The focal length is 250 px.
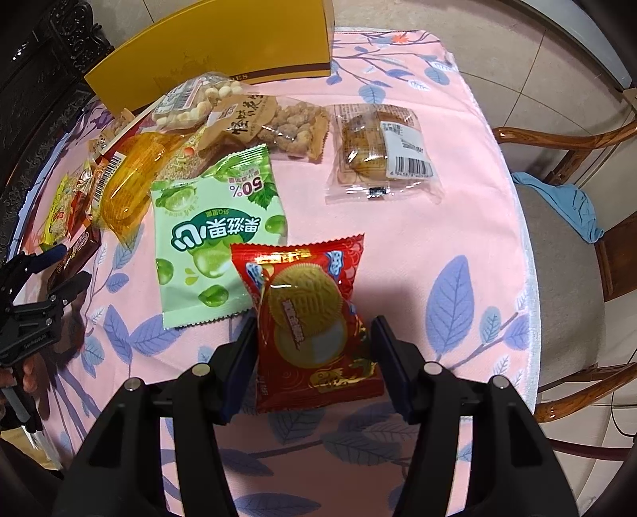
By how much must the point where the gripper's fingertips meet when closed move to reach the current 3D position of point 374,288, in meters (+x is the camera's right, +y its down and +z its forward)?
(0.031, -0.021, 0.001)

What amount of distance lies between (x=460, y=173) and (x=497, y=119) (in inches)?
20.66

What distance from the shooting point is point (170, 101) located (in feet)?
0.543

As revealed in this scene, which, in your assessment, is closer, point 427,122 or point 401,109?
point 401,109

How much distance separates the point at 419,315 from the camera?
12.2cm

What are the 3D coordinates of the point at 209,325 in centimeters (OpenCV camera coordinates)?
(-6.3, 3.8, 13.2)

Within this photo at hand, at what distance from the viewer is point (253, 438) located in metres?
0.106

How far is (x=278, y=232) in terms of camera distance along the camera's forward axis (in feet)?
0.451

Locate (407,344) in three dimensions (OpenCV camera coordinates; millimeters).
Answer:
(36, 33, 88)

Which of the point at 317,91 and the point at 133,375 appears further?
the point at 317,91

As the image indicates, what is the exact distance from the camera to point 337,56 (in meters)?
0.229

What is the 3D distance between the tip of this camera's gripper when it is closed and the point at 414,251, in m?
0.070

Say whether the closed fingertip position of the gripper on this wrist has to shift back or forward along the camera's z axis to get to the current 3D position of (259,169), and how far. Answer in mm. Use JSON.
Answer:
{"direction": "forward", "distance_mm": 20}

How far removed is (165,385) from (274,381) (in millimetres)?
47

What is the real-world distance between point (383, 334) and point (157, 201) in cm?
14.8

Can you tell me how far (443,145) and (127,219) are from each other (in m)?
0.263

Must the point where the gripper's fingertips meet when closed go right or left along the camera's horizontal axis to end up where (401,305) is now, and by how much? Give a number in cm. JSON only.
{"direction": "right", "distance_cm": 4.5}

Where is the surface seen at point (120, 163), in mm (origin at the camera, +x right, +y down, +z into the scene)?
(-165, -81, 145)

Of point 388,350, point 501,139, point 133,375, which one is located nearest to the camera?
point 388,350

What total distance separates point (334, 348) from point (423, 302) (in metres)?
0.059

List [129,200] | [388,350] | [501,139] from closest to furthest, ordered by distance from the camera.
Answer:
[388,350] → [129,200] → [501,139]

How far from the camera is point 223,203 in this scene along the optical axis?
14.1cm

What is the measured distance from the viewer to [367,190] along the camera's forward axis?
0.146m

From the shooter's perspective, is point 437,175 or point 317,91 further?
point 317,91

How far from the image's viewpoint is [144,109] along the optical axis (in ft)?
0.744

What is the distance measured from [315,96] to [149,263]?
0.204 meters

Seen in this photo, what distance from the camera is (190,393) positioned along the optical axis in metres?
0.062
